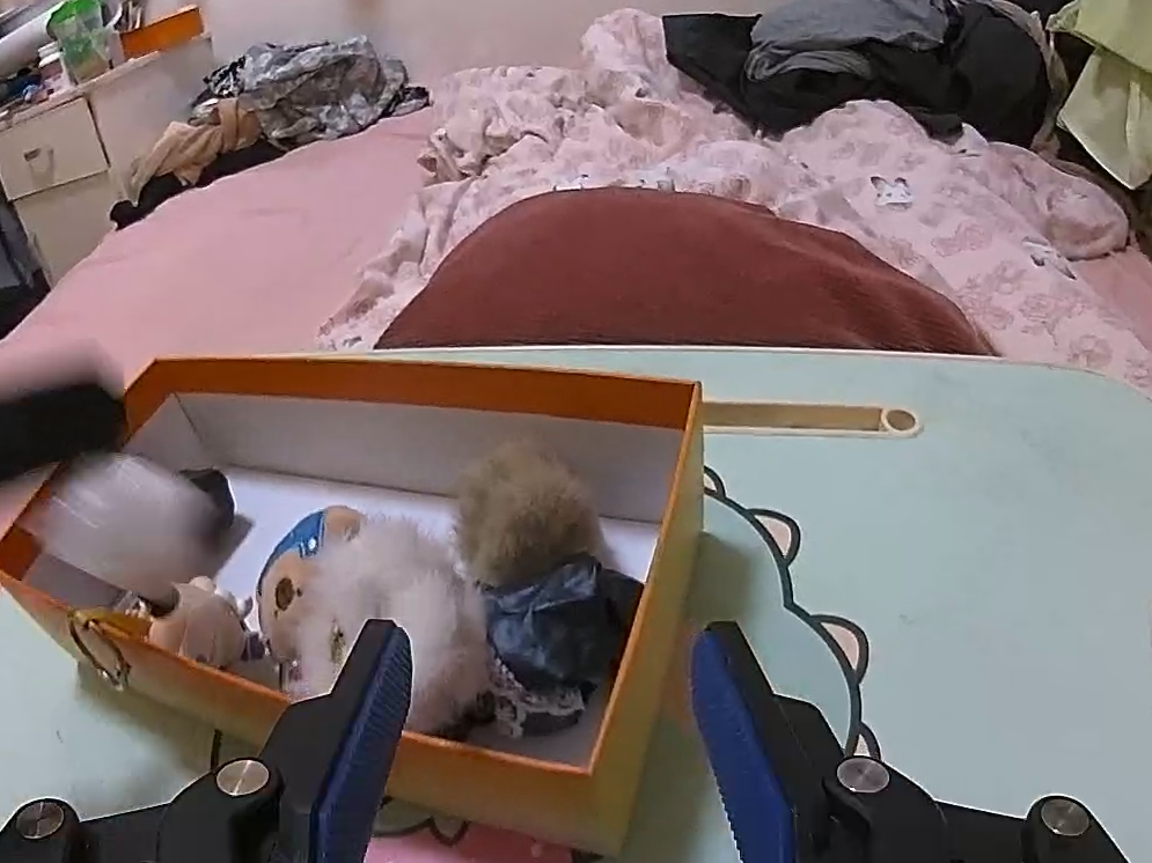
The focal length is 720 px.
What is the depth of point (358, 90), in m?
1.267
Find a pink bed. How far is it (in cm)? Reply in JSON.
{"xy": [227, 241], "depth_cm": 97.7}
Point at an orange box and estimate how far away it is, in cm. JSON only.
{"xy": [508, 797], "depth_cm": 15.2}
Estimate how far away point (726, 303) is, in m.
0.340
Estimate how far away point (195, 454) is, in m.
0.313
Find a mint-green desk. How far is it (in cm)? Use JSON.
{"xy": [956, 565], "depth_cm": 22.3}
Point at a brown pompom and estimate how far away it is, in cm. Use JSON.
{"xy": [528, 507], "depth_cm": 21.6}
